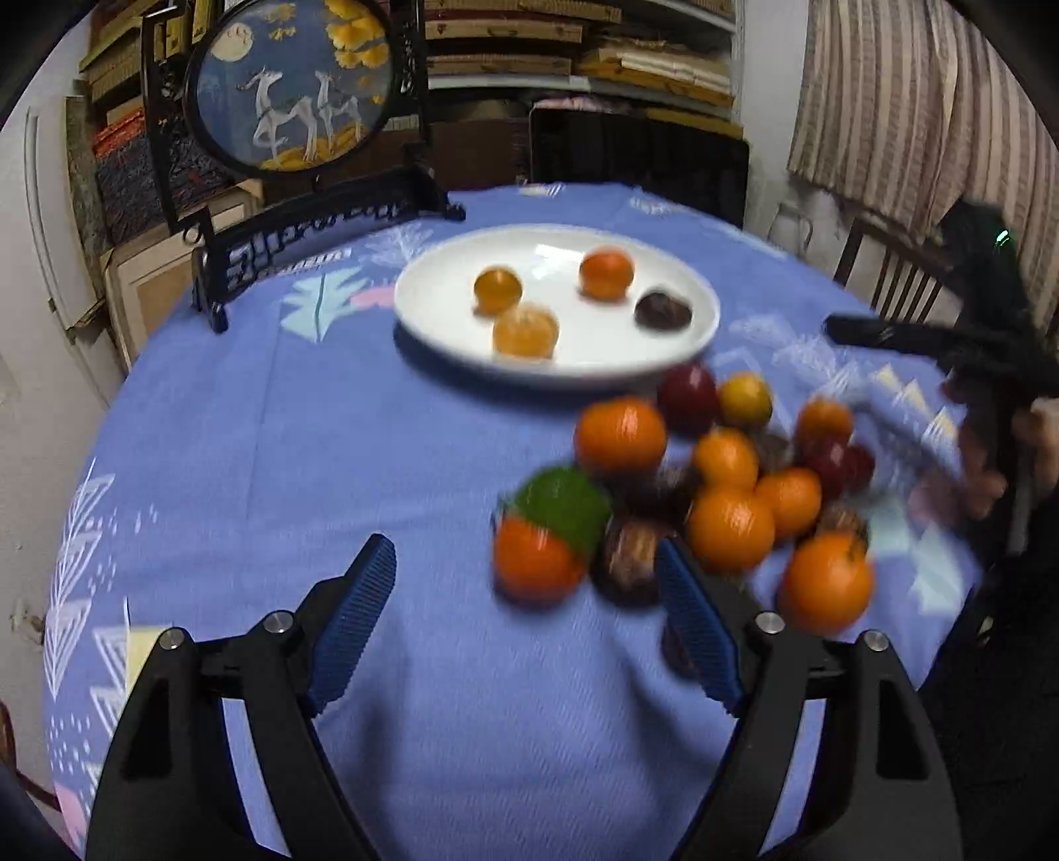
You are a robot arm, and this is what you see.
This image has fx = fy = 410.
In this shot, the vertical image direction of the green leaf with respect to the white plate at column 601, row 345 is down.
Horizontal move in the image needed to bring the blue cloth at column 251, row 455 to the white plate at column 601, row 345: right.
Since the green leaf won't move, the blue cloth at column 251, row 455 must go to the right in the image to meet it.
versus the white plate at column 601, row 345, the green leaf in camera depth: closer
